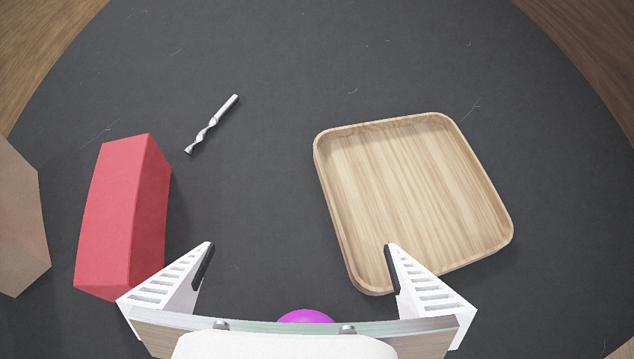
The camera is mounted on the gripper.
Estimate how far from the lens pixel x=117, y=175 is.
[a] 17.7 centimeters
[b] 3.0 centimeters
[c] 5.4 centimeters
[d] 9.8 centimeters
a
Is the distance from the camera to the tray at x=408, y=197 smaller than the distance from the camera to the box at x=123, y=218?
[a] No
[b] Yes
a
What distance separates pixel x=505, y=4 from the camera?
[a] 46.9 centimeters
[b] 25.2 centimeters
a
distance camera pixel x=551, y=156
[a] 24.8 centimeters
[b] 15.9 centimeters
a
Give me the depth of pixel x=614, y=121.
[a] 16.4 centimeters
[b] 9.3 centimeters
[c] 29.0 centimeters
c
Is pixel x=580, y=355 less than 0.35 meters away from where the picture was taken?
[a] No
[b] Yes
b
